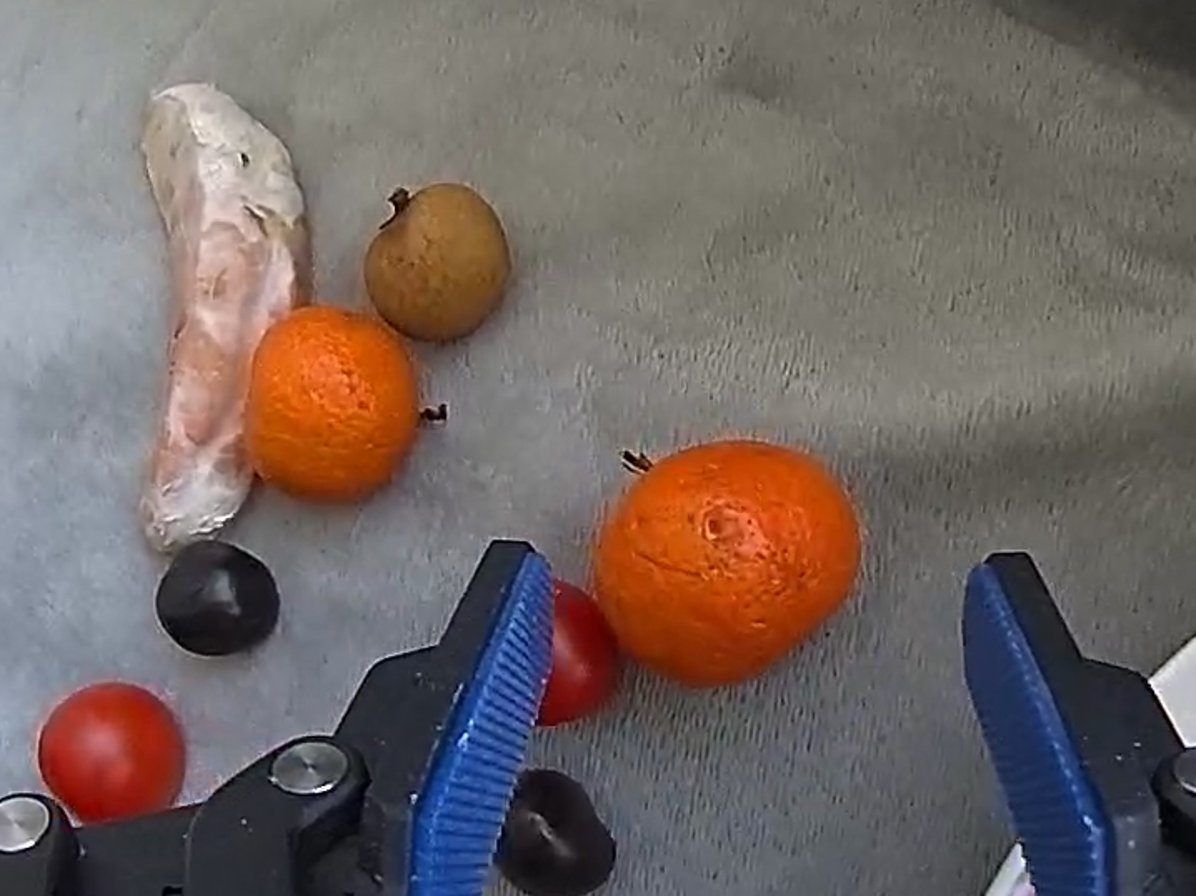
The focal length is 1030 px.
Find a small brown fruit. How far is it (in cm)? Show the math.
Position in the image: (440, 257)
Edge pixels: (406, 333), (473, 191)
Size in the image = √((473 − 406)² + (333 − 191)²) = 157 px
True size ≈ 2.9 cm
Distance = focal length × true size / size in the image = 1030 × 2.9 / 157 = 19.0 cm
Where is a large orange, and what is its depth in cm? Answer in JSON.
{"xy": [727, 550], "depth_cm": 13.9}
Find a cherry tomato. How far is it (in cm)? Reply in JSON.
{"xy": [107, 745], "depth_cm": 15.8}
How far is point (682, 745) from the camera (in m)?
0.16
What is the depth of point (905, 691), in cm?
16.2
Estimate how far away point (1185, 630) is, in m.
0.16
